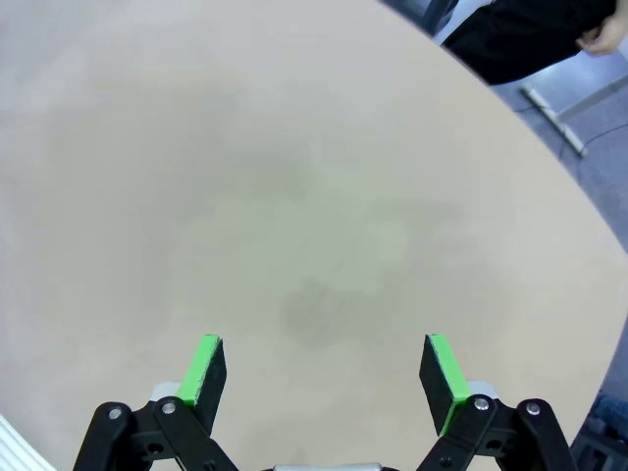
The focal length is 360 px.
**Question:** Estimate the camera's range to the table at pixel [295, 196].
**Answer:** 12 inches.

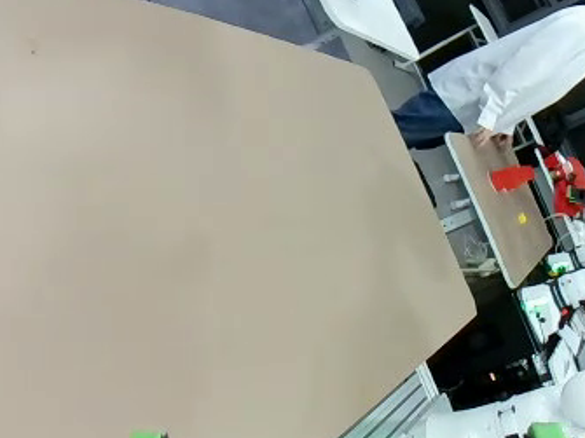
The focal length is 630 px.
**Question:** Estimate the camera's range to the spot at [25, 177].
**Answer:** 20 inches.

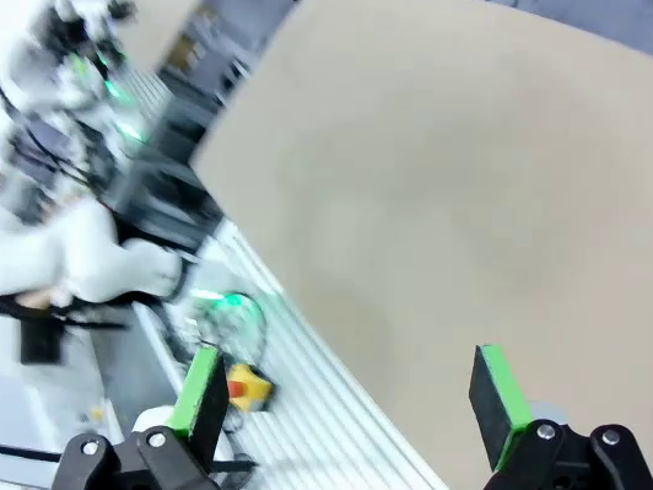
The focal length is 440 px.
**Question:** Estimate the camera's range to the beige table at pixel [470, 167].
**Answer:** 23 inches.

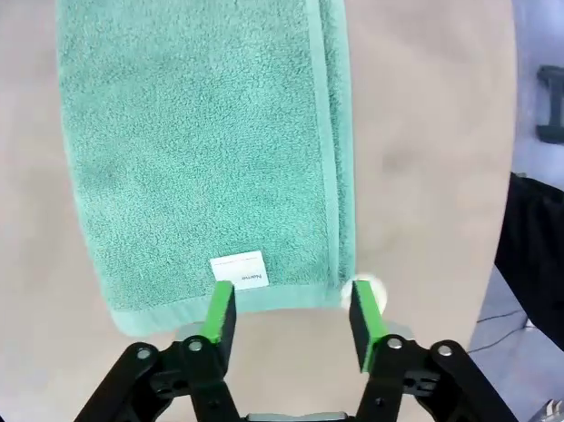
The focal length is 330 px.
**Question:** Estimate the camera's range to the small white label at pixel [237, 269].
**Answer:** 9 inches.

